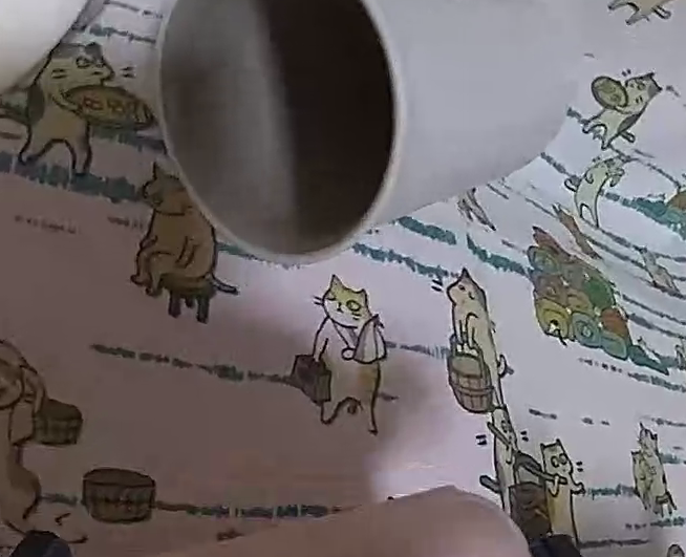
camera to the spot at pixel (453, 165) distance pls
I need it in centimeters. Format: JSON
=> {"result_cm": 15.3}
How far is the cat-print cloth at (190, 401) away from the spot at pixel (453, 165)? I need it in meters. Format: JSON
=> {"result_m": 0.085}
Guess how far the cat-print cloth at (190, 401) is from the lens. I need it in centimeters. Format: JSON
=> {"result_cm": 15.1}
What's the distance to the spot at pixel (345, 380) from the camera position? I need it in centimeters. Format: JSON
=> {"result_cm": 18.0}
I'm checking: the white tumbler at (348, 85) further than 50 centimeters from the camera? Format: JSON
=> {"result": false}
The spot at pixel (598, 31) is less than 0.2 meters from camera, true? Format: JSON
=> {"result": false}
